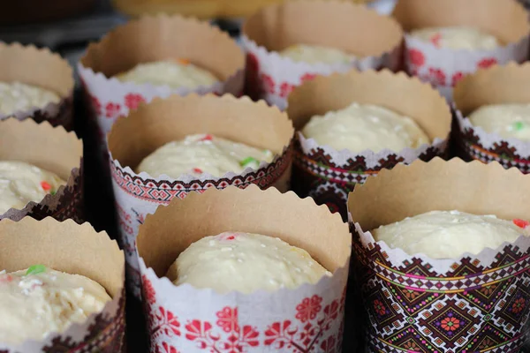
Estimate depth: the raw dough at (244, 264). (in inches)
about 18.0 inches
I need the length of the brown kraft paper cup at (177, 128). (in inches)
about 3.7 inches
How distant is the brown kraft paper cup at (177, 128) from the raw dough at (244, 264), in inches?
about 5.1 inches
